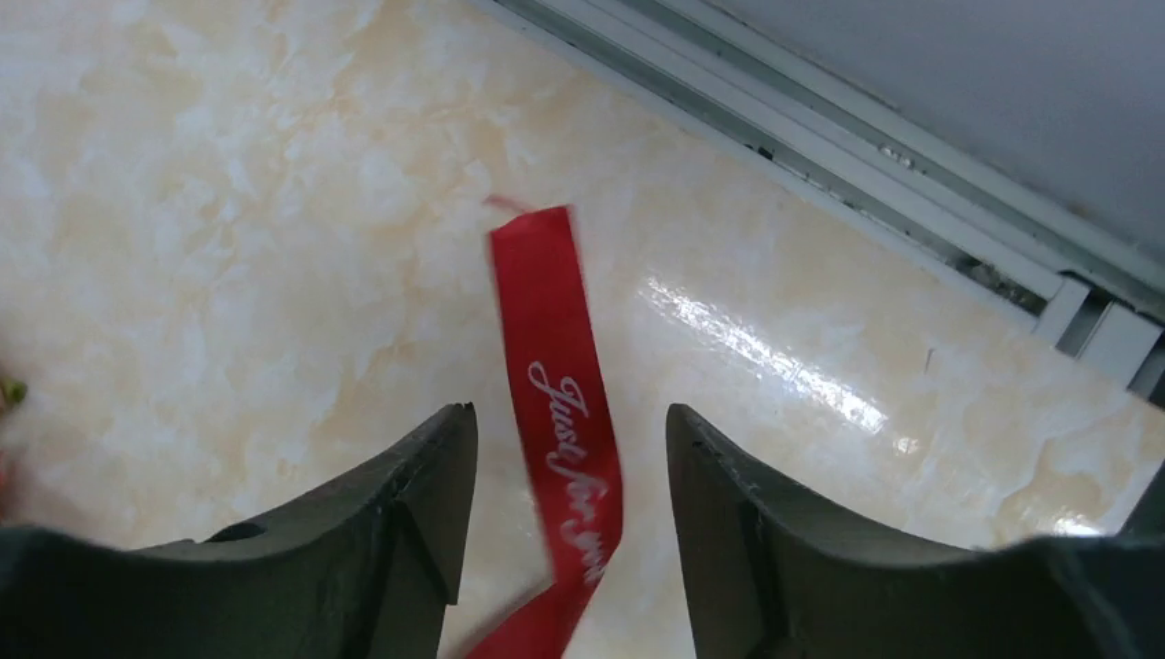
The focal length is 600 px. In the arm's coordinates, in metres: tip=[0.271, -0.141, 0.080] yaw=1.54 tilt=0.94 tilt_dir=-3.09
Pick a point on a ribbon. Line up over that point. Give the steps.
Ribbon: pixel (551, 357)
Spot straight below the gripper: (589, 402)
Error right in the picture ≈ -0.014 m
Error up in the picture ≈ 0.017 m
Picture right, in the arm's axes = (cos(yaw), sin(yaw)) = (cos(1.54), sin(1.54)) = (0.031, 1.000)
Picture up, in the arm's axes = (-sin(yaw), cos(yaw)) = (-1.000, 0.031)
Move = error right × picture right + error up × picture up = -0.014 × (0.031, 1.000) + 0.017 × (-1.000, 0.031) = (-0.017, -0.013) m
Target = tip + move = (0.271, -0.141) + (-0.017, -0.013) = (0.254, -0.154) m
Length of the move = √((-0.017)² + (-0.013)²) = 0.021 m
Already lined up (within 0.02 m)? 0.021 ≥ 0.02, so no
